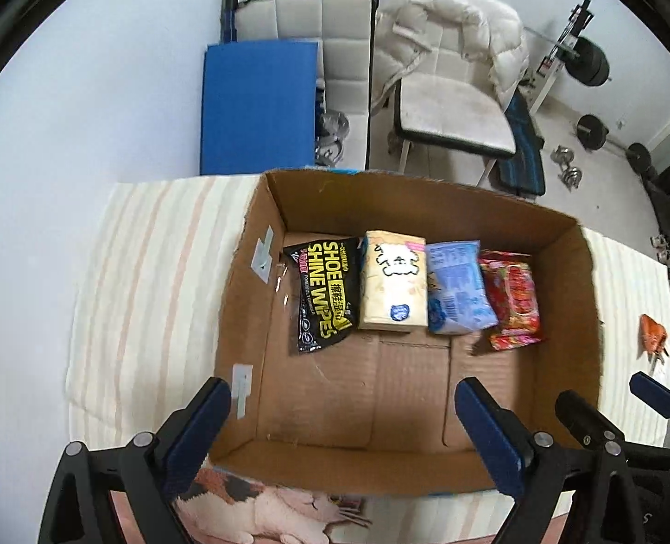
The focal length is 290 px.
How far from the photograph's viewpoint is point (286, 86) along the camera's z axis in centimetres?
60.2

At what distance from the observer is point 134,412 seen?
263mm

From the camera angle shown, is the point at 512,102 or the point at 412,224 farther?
the point at 512,102

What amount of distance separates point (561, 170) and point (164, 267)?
6.432ft

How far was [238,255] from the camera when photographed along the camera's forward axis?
0.216m

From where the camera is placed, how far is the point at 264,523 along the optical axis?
22.3cm

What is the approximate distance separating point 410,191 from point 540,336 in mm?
225

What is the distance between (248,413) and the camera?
236 mm

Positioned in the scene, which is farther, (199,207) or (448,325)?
(199,207)

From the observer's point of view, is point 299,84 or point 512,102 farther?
point 512,102

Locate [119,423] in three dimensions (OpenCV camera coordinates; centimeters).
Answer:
(-29.2, 19.4, 25.6)

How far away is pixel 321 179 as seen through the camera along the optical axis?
9.74 inches

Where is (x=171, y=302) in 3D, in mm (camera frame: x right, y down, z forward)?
(-203, 34, 310)

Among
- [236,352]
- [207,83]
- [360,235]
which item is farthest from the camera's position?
[207,83]

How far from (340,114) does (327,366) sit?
2.587 ft

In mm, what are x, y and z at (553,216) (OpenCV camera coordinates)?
(228, -64, 231)

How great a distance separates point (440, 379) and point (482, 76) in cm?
114.8

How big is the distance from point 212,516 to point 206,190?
0.430 metres

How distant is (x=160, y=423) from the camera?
260 millimetres

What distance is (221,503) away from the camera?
230mm

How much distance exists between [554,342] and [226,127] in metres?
0.783

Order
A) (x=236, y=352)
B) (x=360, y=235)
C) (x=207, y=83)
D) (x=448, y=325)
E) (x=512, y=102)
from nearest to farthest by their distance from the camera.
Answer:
(x=236, y=352) < (x=448, y=325) < (x=360, y=235) < (x=207, y=83) < (x=512, y=102)

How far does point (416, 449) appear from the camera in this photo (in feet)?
0.815
